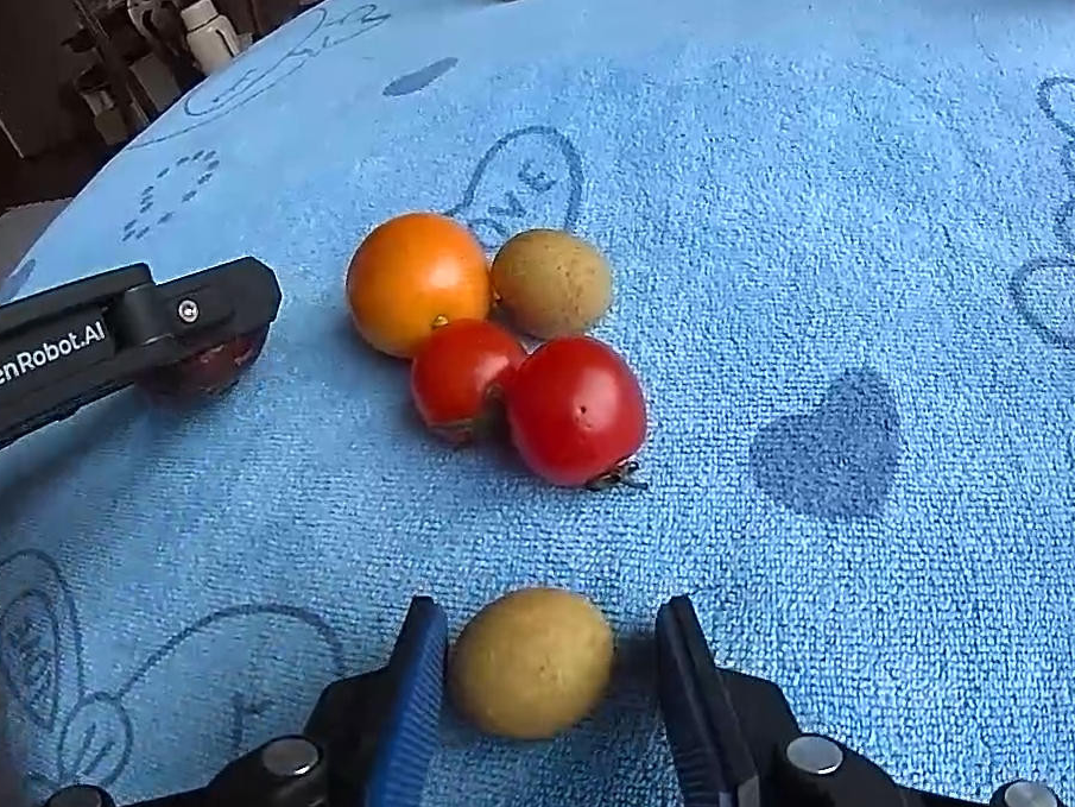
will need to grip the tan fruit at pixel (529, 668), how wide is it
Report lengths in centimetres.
2.6

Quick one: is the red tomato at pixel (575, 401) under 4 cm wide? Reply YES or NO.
YES.

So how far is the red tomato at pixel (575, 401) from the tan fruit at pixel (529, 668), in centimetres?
5.2

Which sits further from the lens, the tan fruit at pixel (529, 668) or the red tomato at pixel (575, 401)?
red tomato

